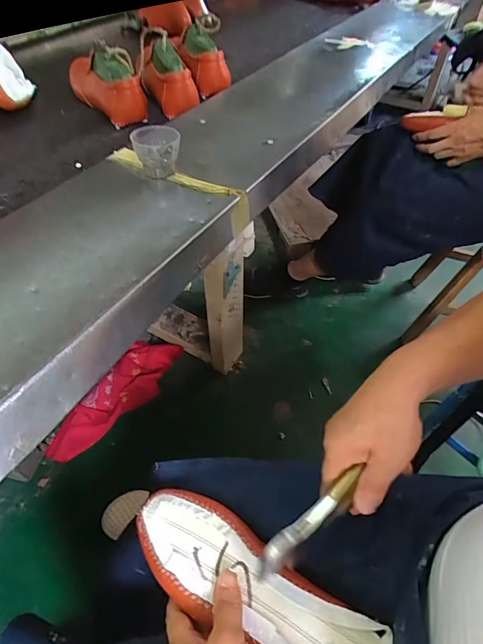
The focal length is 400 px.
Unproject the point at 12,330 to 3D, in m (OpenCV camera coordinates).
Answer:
(-0.219, 0.008, 0.379)

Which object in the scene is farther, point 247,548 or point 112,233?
point 112,233

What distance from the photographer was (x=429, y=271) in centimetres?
133.6

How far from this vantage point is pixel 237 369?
1.15m

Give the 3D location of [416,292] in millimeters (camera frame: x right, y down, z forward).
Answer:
(593, -98, 1343)

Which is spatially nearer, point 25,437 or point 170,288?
point 25,437

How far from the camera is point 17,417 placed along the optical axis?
13.05 inches

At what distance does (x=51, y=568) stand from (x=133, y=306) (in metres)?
0.72

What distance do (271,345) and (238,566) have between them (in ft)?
2.83

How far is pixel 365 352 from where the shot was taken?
1197 mm

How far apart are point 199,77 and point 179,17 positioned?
0.40 metres

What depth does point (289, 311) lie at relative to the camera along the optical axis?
132.0 centimetres

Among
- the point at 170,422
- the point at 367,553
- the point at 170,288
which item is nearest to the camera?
the point at 367,553

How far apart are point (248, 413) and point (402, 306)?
2.121 feet

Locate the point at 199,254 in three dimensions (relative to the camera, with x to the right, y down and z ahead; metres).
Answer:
(-0.051, -0.081, 0.478)

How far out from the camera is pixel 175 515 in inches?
16.05

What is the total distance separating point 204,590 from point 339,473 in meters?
0.16

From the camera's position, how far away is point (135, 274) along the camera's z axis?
1.397 feet

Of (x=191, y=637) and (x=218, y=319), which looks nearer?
(x=191, y=637)

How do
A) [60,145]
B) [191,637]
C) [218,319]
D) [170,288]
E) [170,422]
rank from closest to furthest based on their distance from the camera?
[191,637], [170,288], [60,145], [218,319], [170,422]

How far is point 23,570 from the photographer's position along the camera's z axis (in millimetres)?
807

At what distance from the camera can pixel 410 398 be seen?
0.33 m

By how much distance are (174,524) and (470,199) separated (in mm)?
848
